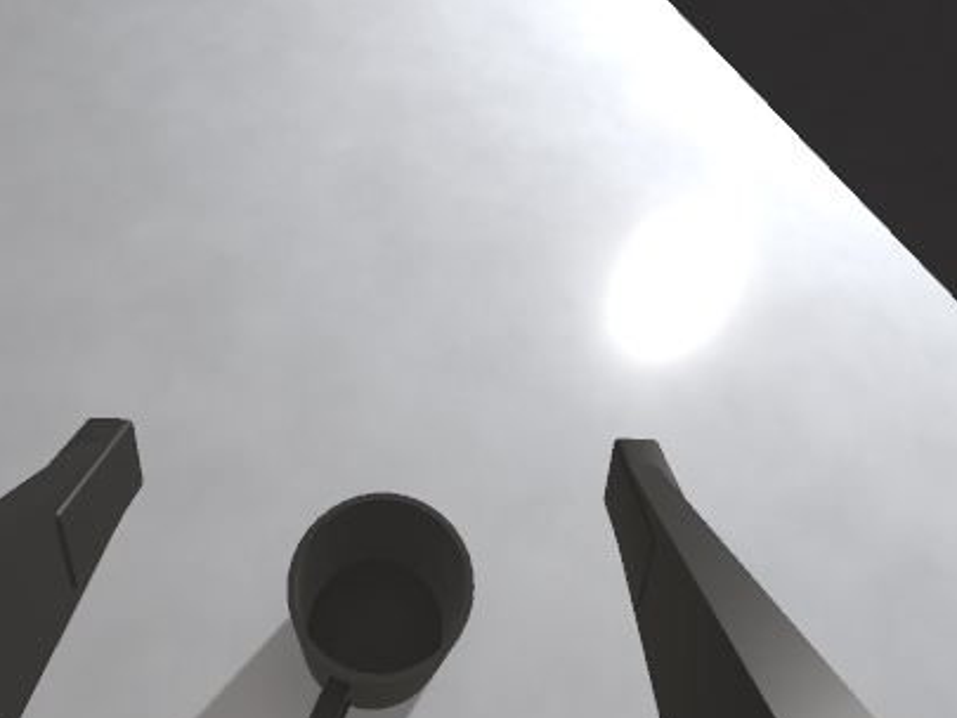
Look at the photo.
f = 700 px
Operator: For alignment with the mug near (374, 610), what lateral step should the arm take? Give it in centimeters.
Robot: Left by 2.3 cm
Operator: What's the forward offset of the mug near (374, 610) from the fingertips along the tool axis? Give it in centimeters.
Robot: 14.9 cm
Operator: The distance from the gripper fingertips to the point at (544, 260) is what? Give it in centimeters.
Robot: 37.9 cm
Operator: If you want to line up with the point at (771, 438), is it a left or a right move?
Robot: Right
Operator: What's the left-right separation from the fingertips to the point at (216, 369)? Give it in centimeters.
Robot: Left by 12.4 cm
